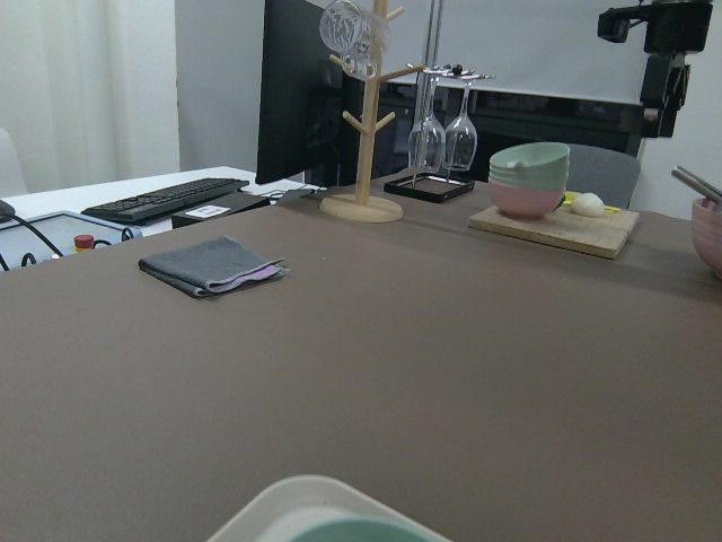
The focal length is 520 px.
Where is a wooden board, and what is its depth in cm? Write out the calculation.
Position in the image: (600, 236)
Opposite edges: (476, 229), (628, 234)
Span in the image = sqrt((628 - 476)^2 + (234 - 229)^2) = 152 px
Physical span ≈ 25.2 cm
Depth = focal length * physical span / span in the image = 520 * 25.2 / 152 = 86.2 cm
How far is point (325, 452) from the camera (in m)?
0.34
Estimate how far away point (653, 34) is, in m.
0.73
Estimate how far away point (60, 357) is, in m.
0.42
